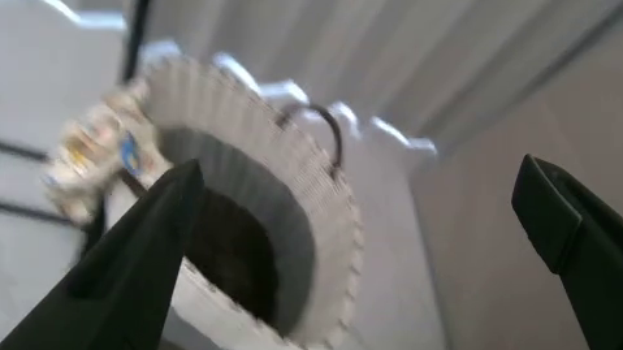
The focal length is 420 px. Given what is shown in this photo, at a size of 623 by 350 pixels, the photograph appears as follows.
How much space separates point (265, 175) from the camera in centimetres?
85.1

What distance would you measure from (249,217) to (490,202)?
72.2 centimetres

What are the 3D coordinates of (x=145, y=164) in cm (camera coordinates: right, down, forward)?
(-19.3, -1.2, 49.4)

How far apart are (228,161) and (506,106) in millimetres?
1088

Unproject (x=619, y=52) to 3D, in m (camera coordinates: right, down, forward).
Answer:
(0.777, -0.309, 1.017)

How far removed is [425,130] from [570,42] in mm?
557

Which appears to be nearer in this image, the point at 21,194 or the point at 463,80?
the point at 21,194

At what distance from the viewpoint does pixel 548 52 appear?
1.303 metres

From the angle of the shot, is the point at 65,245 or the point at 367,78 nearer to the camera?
the point at 65,245

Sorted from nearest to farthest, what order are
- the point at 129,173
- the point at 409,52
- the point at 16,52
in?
the point at 129,173 → the point at 16,52 → the point at 409,52

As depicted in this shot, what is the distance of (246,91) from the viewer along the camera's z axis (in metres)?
0.752

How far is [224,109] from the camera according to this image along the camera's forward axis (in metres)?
0.790

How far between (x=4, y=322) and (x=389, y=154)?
1196mm

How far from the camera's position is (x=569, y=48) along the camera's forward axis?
127.9 cm

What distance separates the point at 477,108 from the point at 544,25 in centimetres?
35.7

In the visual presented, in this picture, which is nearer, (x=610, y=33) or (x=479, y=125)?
(x=610, y=33)

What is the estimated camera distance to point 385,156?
152.9 centimetres

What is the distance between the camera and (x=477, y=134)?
1.361 m

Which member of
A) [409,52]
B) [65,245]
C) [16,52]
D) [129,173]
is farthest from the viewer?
[409,52]

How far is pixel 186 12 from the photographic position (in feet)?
4.026

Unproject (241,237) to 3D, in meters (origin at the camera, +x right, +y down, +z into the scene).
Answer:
(-0.159, 0.142, 0.963)

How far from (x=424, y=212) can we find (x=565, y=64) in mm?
657

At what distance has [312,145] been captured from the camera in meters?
0.736
